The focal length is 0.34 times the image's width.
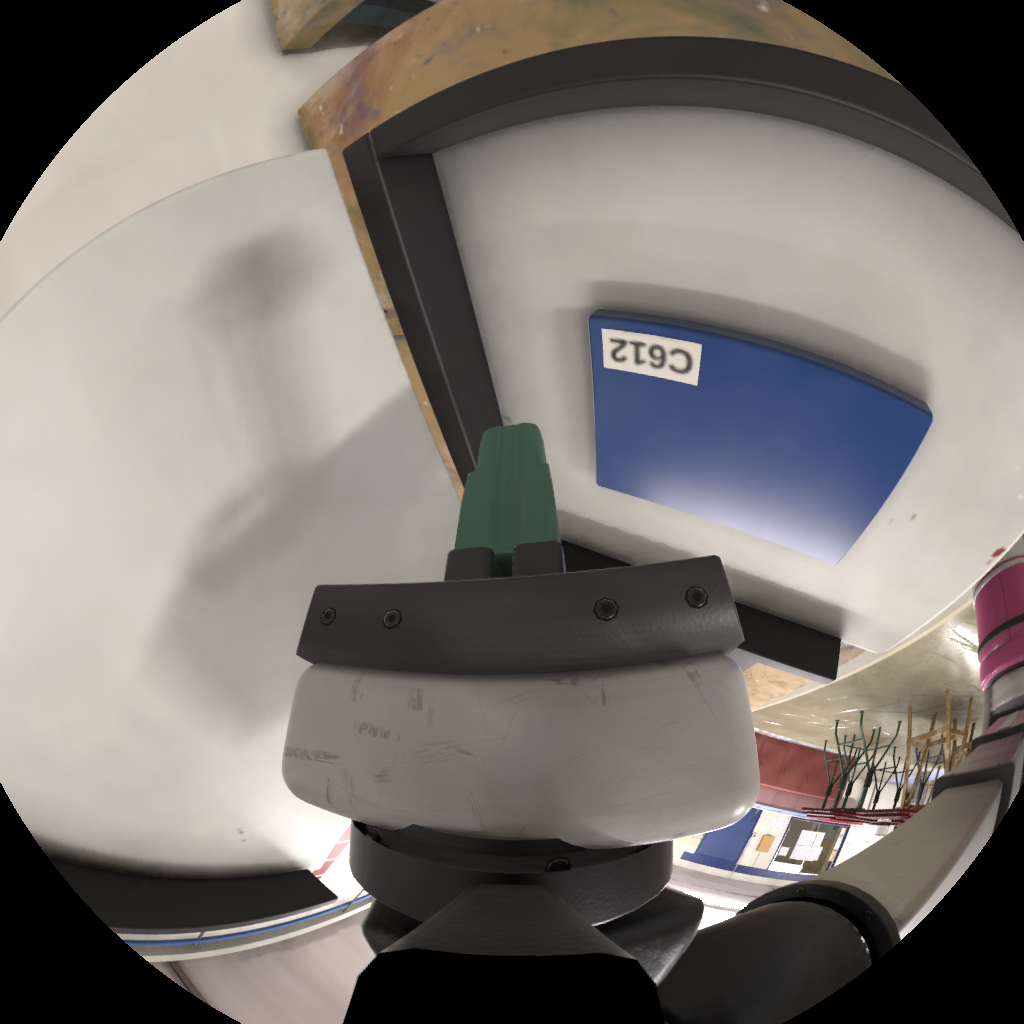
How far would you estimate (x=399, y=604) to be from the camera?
0.070 metres

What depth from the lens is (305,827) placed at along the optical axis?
0.126m

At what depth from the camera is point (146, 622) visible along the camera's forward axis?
63 mm

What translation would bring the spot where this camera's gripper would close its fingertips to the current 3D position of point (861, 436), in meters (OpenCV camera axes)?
(0.131, -0.011, -0.047)

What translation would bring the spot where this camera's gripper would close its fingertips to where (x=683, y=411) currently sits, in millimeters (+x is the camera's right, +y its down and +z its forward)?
(69, -24, 0)

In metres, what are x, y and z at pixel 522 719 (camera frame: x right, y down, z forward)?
(0.002, 0.034, 0.050)

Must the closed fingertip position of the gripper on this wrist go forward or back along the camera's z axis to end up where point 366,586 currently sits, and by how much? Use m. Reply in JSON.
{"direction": "back", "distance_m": 0.055}

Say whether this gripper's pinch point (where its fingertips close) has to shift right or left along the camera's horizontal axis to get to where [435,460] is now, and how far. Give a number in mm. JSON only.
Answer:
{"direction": "left", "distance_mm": 45}

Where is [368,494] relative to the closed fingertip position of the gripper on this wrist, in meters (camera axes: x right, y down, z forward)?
(-0.068, 0.010, 0.019)

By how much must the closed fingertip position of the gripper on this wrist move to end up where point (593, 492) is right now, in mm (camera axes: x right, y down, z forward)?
(49, 5, 89)

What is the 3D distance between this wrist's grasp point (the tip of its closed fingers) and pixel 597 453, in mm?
63

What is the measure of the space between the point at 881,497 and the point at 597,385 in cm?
14.2

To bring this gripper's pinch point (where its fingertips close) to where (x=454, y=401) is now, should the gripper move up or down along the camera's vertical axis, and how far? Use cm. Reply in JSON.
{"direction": "up", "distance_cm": 3.9}

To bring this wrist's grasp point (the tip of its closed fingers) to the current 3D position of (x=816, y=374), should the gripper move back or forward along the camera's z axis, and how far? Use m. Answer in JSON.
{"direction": "back", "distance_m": 0.047}

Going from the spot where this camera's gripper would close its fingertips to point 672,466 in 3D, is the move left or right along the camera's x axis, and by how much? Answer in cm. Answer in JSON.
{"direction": "right", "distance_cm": 7.4}

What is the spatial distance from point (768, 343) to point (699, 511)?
9.5cm

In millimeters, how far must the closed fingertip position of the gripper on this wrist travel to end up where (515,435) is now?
20

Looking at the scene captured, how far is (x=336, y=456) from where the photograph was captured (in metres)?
0.128

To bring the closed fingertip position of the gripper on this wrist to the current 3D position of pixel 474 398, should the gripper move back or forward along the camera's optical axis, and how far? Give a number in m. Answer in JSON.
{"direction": "forward", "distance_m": 0.053}
